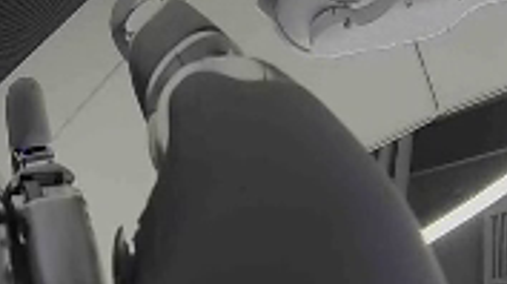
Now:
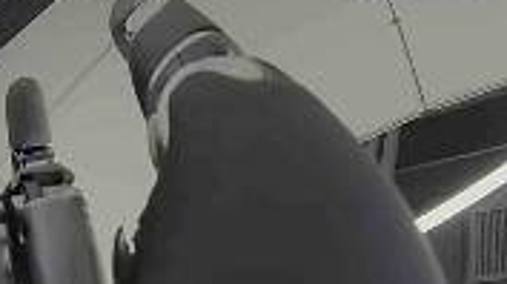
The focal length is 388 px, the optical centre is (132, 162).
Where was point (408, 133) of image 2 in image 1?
[421, 137]
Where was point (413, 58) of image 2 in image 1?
[426, 63]
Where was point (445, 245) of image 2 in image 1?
[460, 248]
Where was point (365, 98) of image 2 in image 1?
[378, 105]
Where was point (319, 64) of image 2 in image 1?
[332, 72]
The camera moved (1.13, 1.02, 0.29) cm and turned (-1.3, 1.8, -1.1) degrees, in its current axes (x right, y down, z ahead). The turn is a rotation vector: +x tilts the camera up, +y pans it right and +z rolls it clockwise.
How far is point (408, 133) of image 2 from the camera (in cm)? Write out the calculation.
In image 1: (421, 137)
Lens distortion: too large to triangulate
Estimated depth: about 270.2 cm
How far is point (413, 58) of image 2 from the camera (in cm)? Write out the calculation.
In image 1: (426, 63)
Lens distortion: too large to triangulate
Estimated depth: about 128.7 cm
